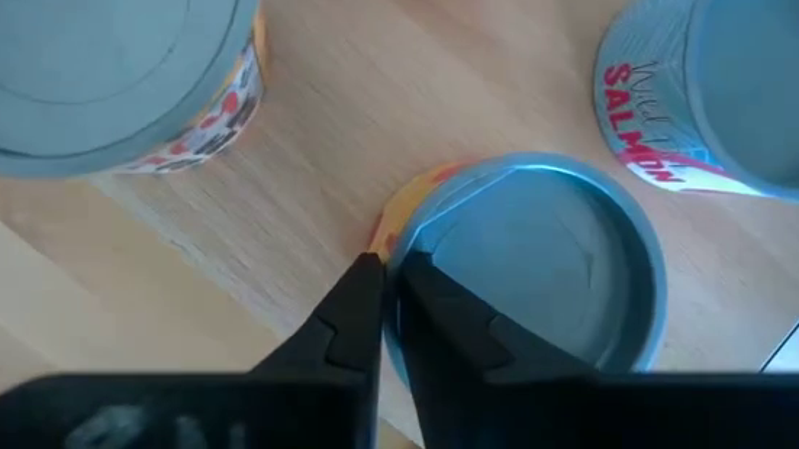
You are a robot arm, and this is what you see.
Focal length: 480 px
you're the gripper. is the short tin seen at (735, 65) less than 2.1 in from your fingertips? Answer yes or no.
No
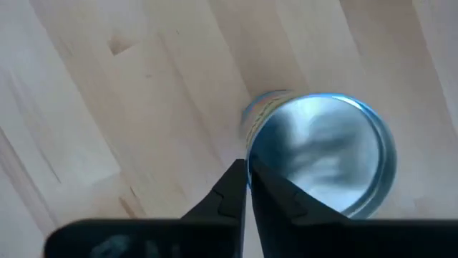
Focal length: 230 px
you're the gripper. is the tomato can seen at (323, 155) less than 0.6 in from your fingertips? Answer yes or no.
No
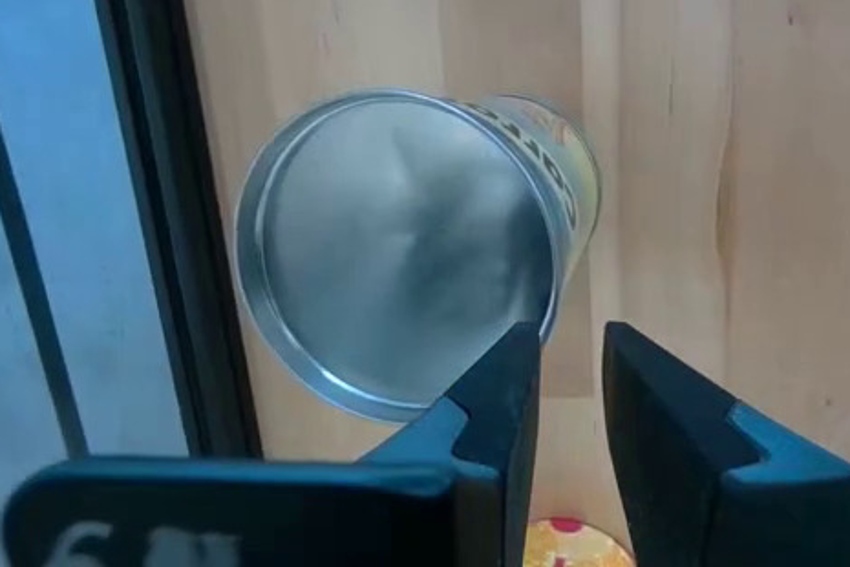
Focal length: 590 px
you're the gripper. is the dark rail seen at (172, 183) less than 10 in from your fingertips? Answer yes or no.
Yes
